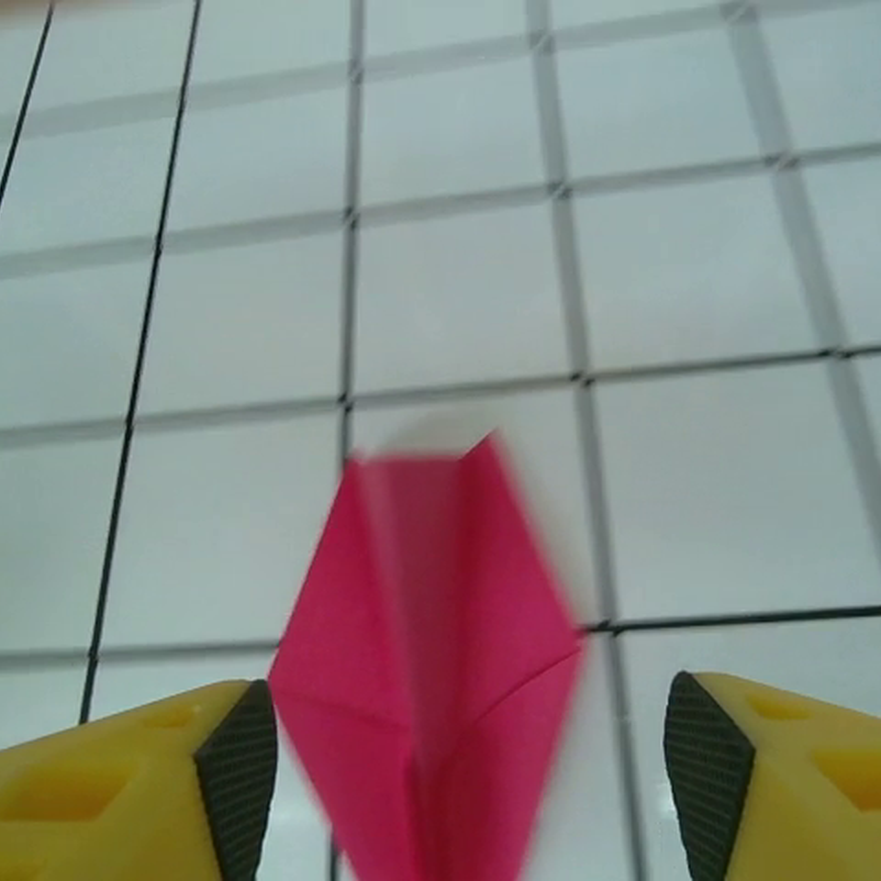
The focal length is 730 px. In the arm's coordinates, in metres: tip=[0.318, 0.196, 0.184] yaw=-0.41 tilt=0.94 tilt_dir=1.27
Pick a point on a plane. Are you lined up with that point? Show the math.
Plane: at (428, 663)
Where the gripper would land if it went straight down: (549, 775)
Error right in the image ≈ -0.041 m
Error up in the image ≈ 0.038 m
Image right, in the arm's axes = (cos(yaw), sin(yaw)) = (cos(-0.41), sin(-0.41)) = (0.917, -0.399)
Image up, in the arm's axes = (-sin(yaw), cos(yaw)) = (0.399, 0.917)
Move = error right × image right + error up × image up = -0.041 × (0.917, -0.399) + 0.038 × (0.399, 0.917) = (-0.022, 0.051) m
Target = tip + move = (0.318, 0.196) + (-0.022, 0.051) = (0.296, 0.247) m
Distance to move = √((-0.022)² + 0.051²) = 0.056 m
Lined up (within 0.02 m)? 0.056 ≥ 0.02, so no
